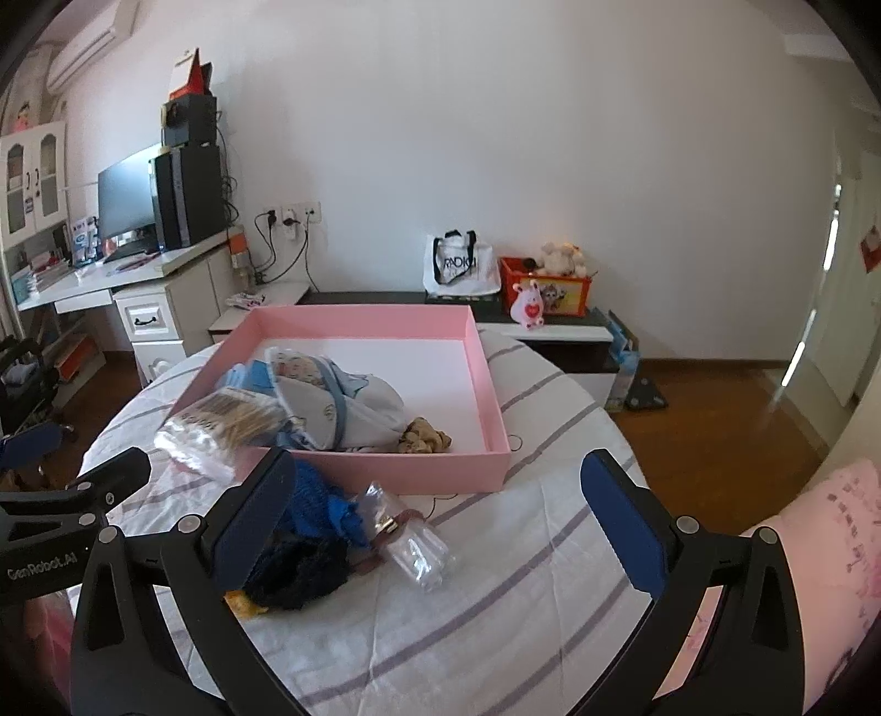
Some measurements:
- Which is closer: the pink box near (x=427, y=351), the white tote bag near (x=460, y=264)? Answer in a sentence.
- The pink box sits closer.
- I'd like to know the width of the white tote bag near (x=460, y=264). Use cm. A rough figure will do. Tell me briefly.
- Around 28 centimetres, I'd say.
